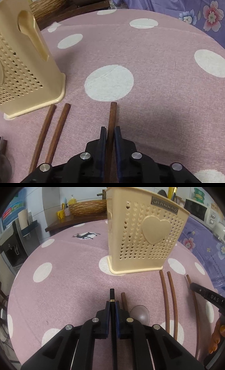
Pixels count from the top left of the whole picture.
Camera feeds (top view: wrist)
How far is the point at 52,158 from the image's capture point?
0.414ft

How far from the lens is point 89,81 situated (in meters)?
0.191

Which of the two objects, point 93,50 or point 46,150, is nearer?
point 46,150

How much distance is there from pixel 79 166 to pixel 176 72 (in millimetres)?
167

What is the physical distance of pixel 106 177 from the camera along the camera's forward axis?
105mm

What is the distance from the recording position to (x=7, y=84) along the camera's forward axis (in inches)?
5.15

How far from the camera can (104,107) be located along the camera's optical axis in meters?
0.157

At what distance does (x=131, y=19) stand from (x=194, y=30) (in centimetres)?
16.3

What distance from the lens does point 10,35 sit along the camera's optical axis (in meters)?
0.089

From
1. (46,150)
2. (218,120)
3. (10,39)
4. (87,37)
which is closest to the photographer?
(10,39)

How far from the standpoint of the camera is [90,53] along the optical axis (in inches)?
9.42

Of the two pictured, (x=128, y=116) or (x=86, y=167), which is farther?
(x=128, y=116)

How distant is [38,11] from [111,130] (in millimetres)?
761

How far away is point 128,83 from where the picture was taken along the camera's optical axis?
173 millimetres

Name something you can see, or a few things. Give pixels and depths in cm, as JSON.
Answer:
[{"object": "single brown wooden chopstick", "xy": [112, 115], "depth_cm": 14.4}]

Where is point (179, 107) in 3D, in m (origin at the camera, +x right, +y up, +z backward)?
(0.077, -0.018, -0.135)

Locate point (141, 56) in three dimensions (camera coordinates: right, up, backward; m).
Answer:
(0.047, 0.057, -0.204)

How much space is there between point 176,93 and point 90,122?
0.364 feet
